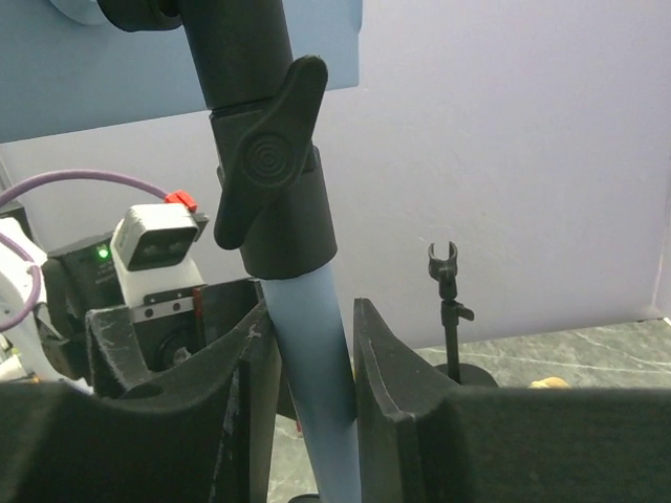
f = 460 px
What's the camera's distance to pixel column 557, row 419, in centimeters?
About 3.2 cm from the camera.
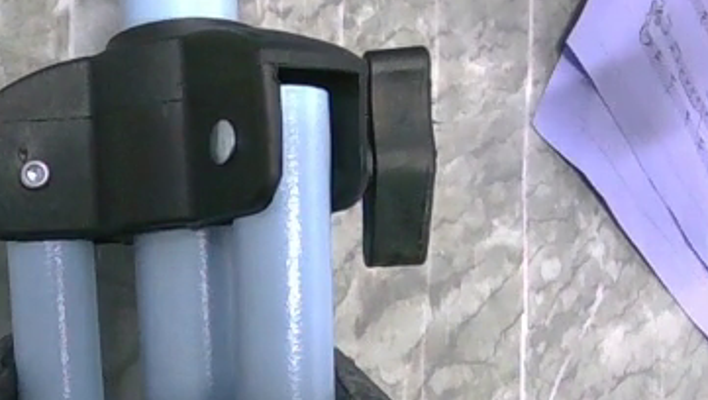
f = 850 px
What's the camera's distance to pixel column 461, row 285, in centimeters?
About 23.1 cm from the camera.
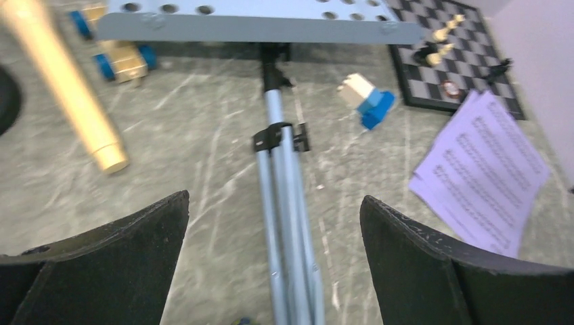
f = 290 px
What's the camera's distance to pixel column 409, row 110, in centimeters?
About 51.5 cm from the camera.
